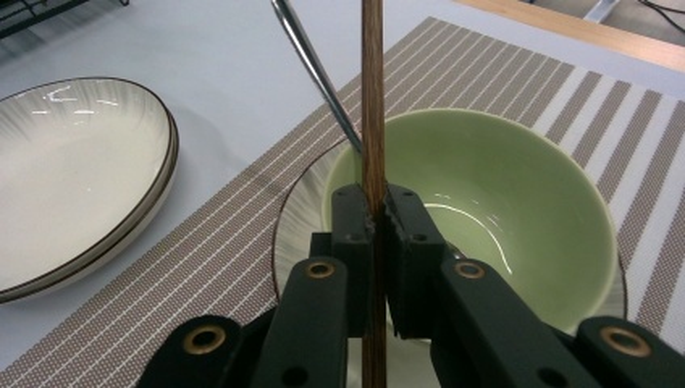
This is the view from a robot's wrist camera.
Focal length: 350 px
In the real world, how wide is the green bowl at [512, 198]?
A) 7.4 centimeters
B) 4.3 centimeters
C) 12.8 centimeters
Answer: A
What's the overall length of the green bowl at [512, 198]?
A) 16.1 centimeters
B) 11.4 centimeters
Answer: B
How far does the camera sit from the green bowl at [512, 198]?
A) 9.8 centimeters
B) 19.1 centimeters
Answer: B
